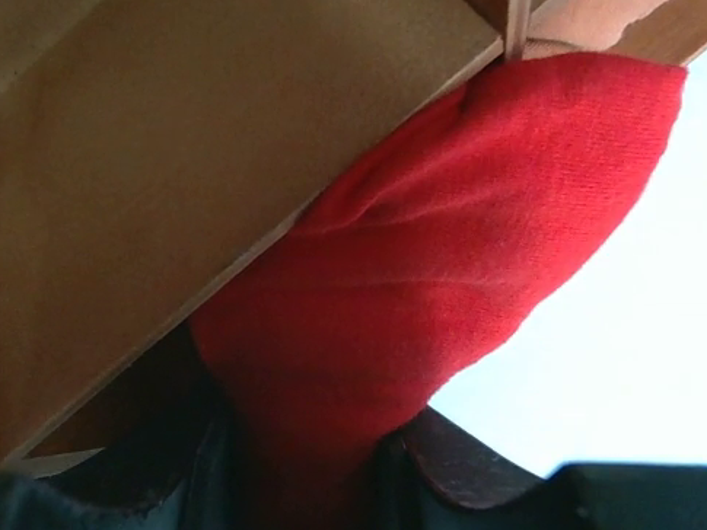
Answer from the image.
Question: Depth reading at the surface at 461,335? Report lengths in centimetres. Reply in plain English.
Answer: About 9.2 cm from the camera.

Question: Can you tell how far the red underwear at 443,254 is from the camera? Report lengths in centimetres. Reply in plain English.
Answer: It's roughly 8.9 cm from the lens.

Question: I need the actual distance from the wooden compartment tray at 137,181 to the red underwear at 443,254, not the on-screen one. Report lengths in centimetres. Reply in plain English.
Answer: They're about 4.4 cm apart.

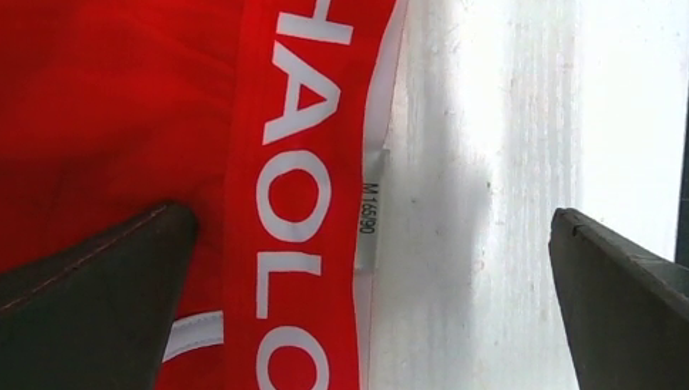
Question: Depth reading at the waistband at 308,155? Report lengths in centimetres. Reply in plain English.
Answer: About 14.5 cm from the camera.

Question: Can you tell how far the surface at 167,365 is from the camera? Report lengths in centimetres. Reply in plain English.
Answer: It's roughly 15.3 cm from the lens.

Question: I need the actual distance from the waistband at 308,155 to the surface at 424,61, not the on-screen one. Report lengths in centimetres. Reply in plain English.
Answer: They're about 4.3 cm apart.

